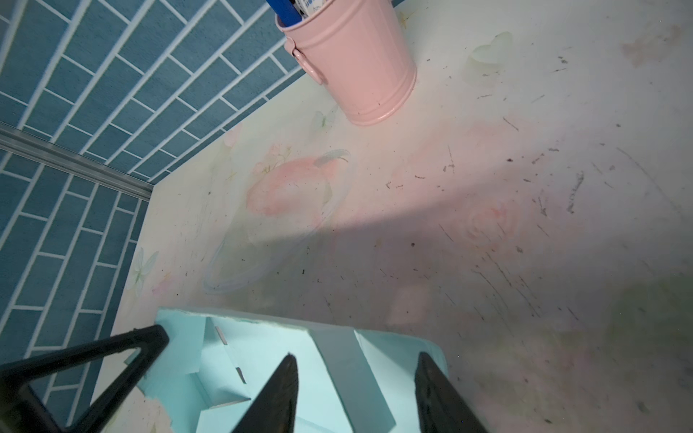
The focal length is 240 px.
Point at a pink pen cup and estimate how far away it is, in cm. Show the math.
Position in the image: (356, 63)
Opposite edges: (310, 76), (404, 41)
Size in the image = sqrt((404 - 310)^2 + (76 - 41)^2) = 100 px
Physical size: about 9.6 cm
Distance from the camera = focal length * physical size / size in the image = 240 * 9.6 / 100 = 23.0 cm
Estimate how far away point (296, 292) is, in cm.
26.2
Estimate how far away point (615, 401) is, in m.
0.126
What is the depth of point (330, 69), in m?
0.224
